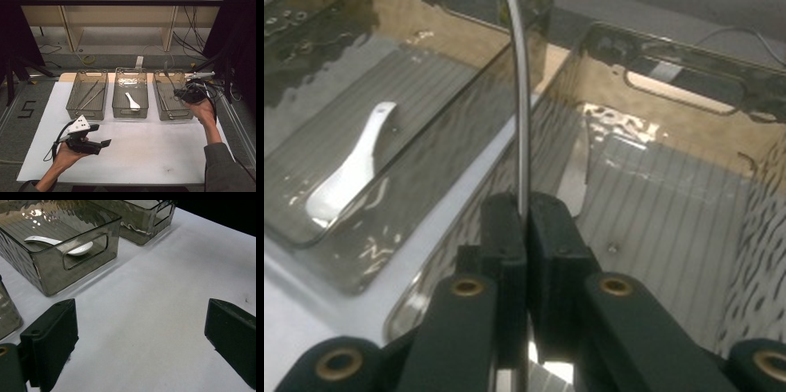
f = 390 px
Ranking the spot at pixel (561,210) and the spot at pixel (412,226) by depth, the farther comes out as the spot at pixel (412,226).
The camera sees the spot at pixel (668,153) at a depth of 32.3 cm.
The spot at pixel (594,63) has a depth from the camera of 31.7 cm.
The 3D distance between the spot at pixel (699,65) and the spot at pixel (349,269) comes to 27.3 cm.
Of the spot at pixel (538,224) and the spot at pixel (349,269), the one sitting further away is the spot at pixel (349,269).
The estimated depth of the spot at pixel (699,65) from the camera is 28.9 cm.
